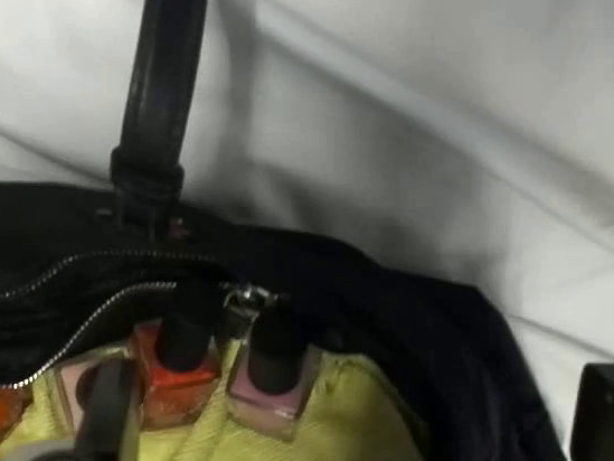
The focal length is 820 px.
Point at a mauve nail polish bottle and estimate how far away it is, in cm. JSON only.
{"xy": [277, 363], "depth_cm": 25.0}
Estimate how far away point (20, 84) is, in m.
0.300
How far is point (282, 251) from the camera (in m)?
0.223
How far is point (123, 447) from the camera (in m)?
0.131
